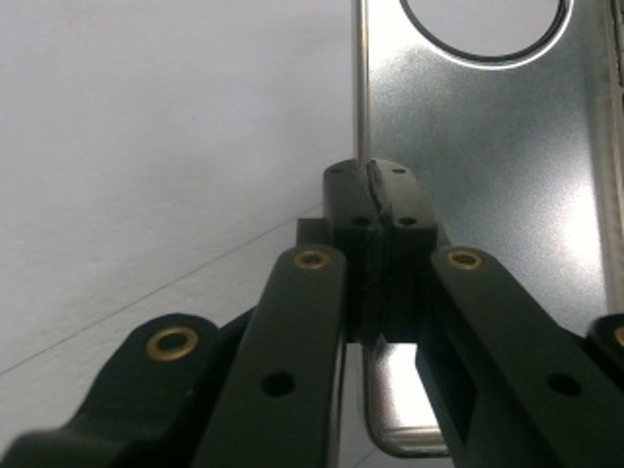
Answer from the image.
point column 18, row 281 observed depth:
16.2 centimetres
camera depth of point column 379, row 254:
8.7 centimetres
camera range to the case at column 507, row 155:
14.9 centimetres
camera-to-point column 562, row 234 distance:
14.2 centimetres
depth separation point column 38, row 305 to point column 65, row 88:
4.8 centimetres
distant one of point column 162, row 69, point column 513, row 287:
point column 162, row 69
